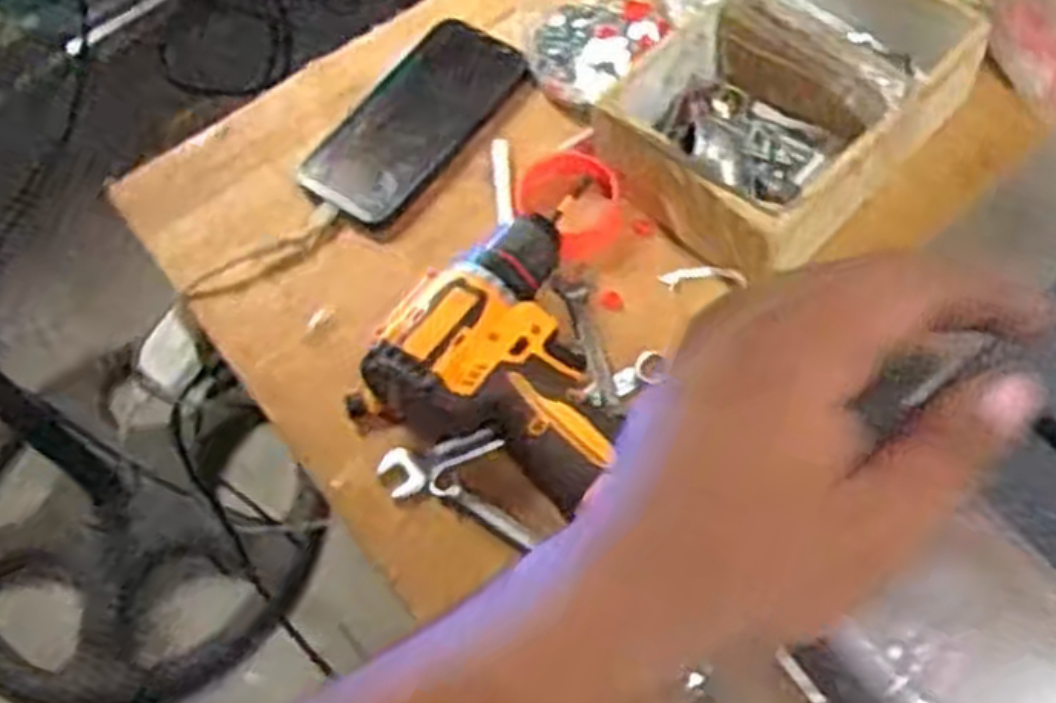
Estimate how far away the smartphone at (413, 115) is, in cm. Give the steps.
Edges: (494, 36), (333, 210)
Real size across the view ≈ 16.4 cm
Apparent size = sqrt((494 - 333)^2 + (210 - 36)^2) = 237 px
Focal length ≈ 1150 px
Depth = focal length * real size / apparent size = 1150 * 16.4 / 237 = 79.6 cm
